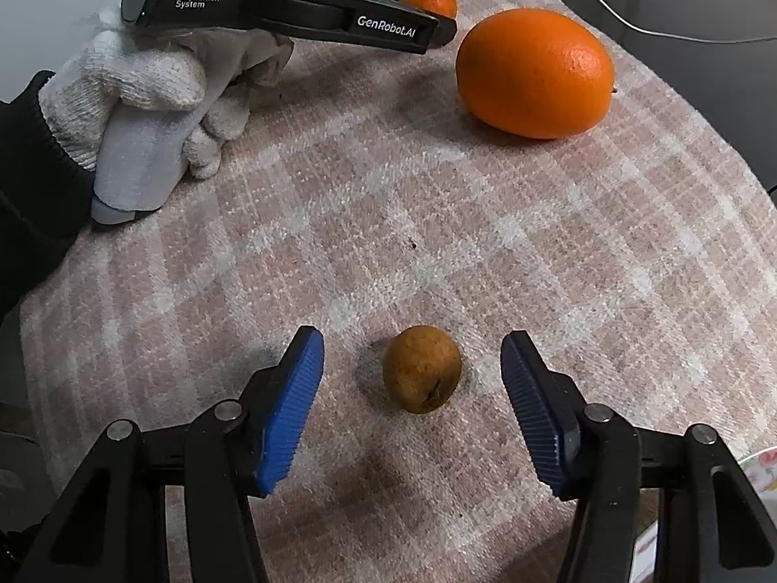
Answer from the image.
> Is a small rightward camera yaw a good way to centre the large orange at x=534, y=73?
yes
> If a banner gradually covered the image from the top down, which of the large orange at x=534, y=73 or the small brownish-yellow fruit at x=422, y=370 would be hidden first?
the large orange
> To put the large orange at x=534, y=73 at the image centre by sliding the object itself, should it move right or left?
left
